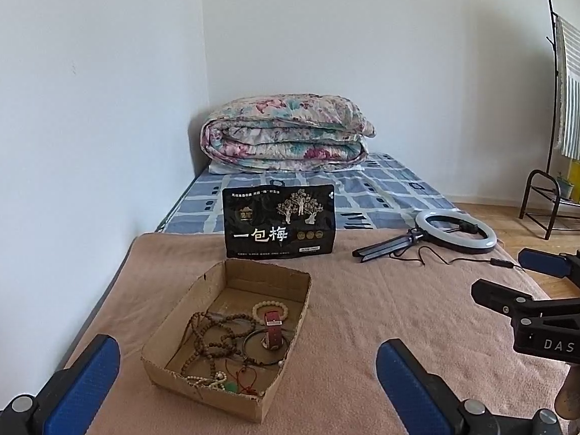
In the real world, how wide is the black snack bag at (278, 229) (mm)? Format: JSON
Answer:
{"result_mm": 154}
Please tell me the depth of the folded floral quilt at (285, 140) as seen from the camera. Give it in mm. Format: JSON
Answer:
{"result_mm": 1244}
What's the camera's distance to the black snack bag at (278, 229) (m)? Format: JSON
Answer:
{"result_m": 0.642}
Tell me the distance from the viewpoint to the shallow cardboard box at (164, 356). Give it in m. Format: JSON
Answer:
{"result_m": 0.408}
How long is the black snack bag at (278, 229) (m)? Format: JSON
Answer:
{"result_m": 0.236}
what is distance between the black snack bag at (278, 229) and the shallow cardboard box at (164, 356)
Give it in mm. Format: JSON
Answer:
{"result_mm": 354}
